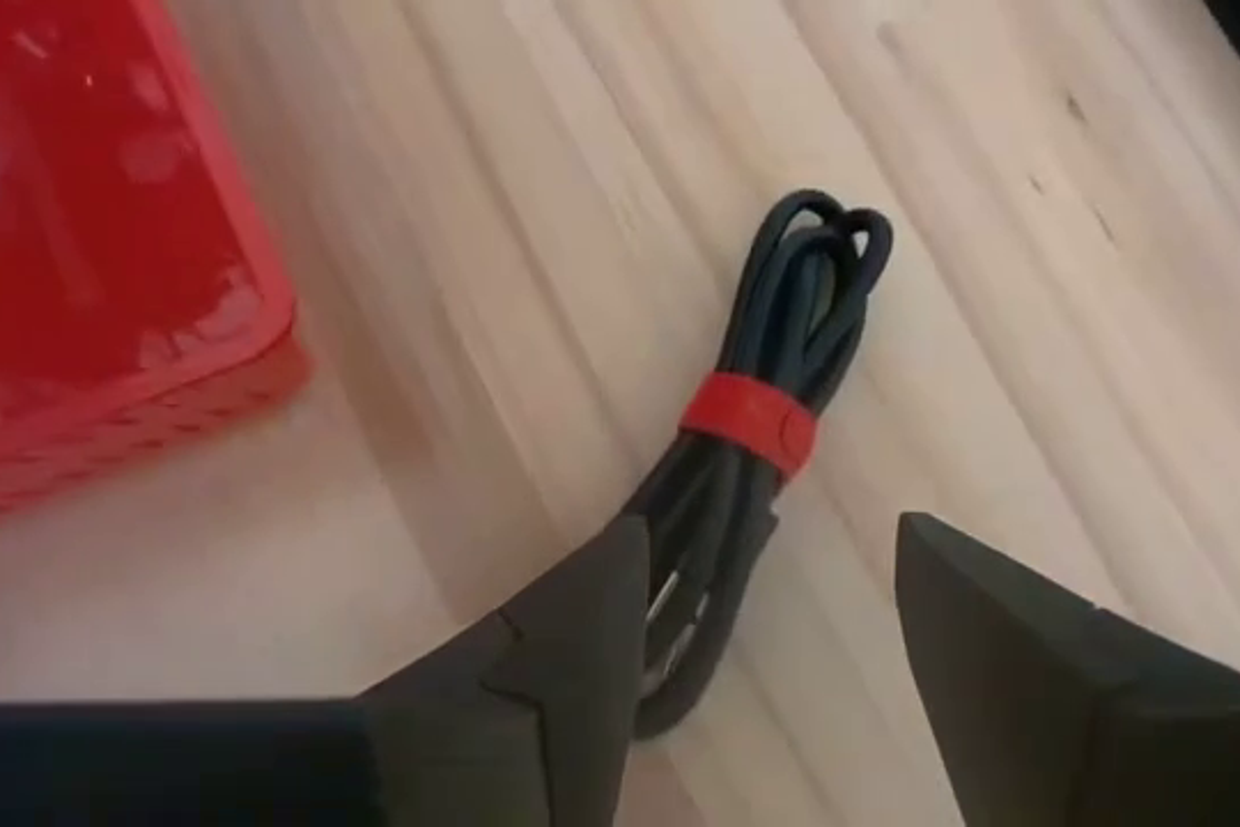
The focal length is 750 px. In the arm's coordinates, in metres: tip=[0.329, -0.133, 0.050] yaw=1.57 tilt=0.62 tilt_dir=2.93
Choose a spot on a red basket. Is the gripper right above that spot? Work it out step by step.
Red basket: at (83, 53)
Spot straight below the gripper: (731, 560)
Offset right in the picture: about -0.114 m
Offset up in the picture: about 0.080 m
Picture right, in the arm's axes = (cos(yaw), sin(yaw)) = (cos(1.57), sin(1.57)) = (0.001, 1.000)
Picture up, in the arm's axes = (-sin(yaw), cos(yaw)) = (-1.000, 0.001)
Move = offset right * picture right + offset up * picture up = -0.114 * (0.001, 1.000) + 0.080 * (-1.000, 0.001) = (-0.080, -0.114) m
New position = tip + move = (0.329, -0.133) + (-0.080, -0.114) = (0.249, -0.247) m
Length of the move = sqrt((-0.080)^2 + (-0.114)^2) = 0.139 m
Lined up (within 0.02 m)? 0.139 >= 0.02, so no
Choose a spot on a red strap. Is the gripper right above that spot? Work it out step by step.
Red strap: at (742, 412)
Spot straight below the gripper: (731, 560)
Offset right in the picture: about 0.001 m
Offset up in the picture: about 0.029 m
Picture right, in the arm's axes = (cos(yaw), sin(yaw)) = (cos(1.57), sin(1.57)) = (0.001, 1.000)
Picture up, in the arm's axes = (-sin(yaw), cos(yaw)) = (-1.000, 0.001)
Move = offset right * picture right + offset up * picture up = 0.001 * (0.001, 1.000) + 0.029 * (-1.000, 0.001) = (-0.029, 0.001) m
New position = tip + move = (0.329, -0.133) + (-0.029, 0.001) = (0.300, -0.132) m
Length of the move = sqrt((-0.029)^2 + 0.001^2) = 0.029 m
Lined up (within 0.02 m)? 0.029 >= 0.02, so no
